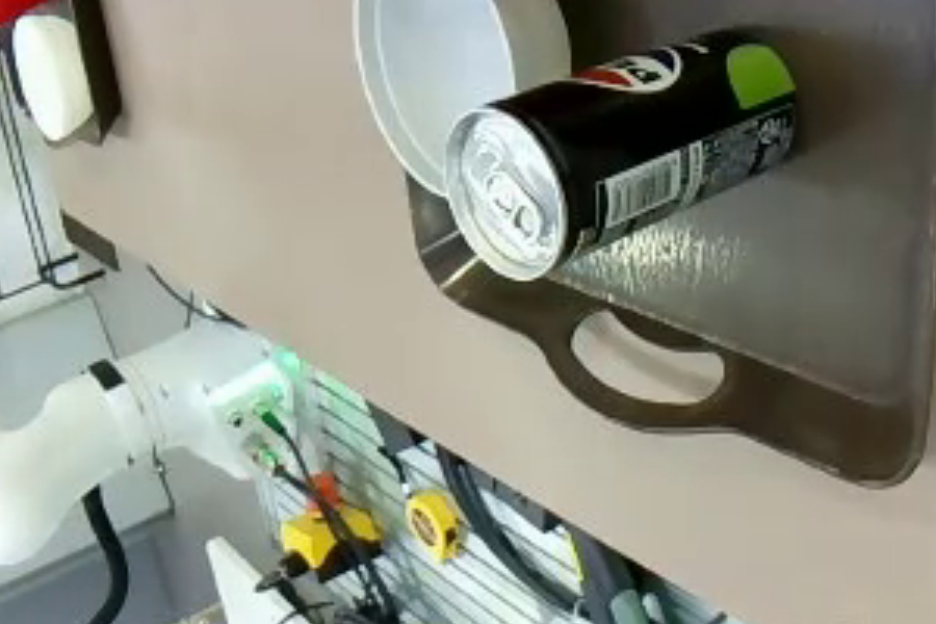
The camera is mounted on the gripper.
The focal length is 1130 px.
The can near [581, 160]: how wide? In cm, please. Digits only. 4.9
